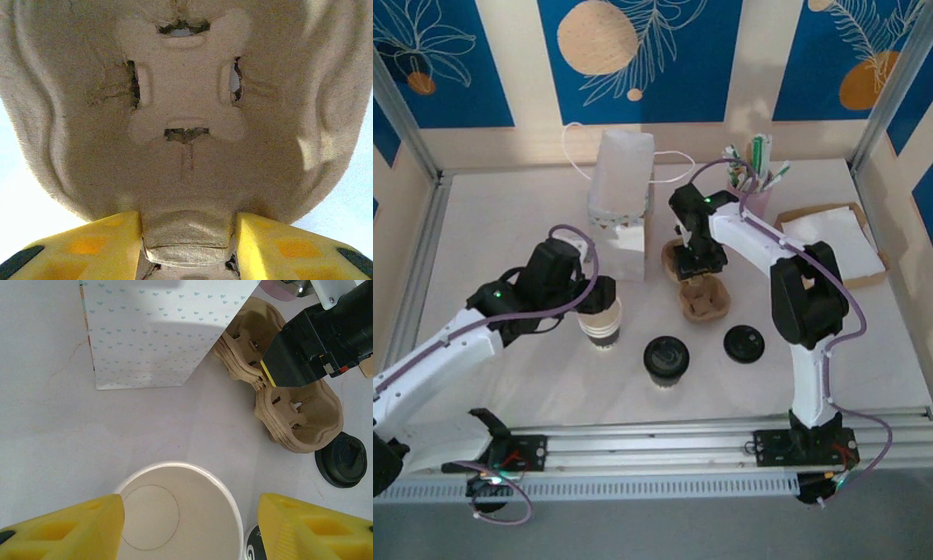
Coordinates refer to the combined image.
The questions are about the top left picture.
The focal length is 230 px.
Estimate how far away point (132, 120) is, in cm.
10.4
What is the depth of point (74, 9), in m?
0.073
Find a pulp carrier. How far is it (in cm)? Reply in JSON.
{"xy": [186, 87], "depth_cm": 10.3}
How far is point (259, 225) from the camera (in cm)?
7.7
